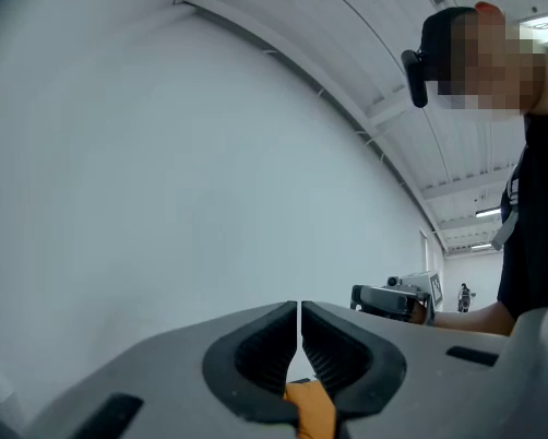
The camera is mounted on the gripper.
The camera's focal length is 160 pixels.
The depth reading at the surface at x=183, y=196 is 23.4 inches.
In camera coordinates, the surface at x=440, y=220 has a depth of 103.9 inches.
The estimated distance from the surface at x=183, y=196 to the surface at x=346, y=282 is 40.6 inches.
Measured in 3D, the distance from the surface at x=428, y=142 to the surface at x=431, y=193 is 42.7 inches.
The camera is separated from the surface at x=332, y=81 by 41.7 inches.
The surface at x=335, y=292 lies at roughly 35.6 inches from the camera.
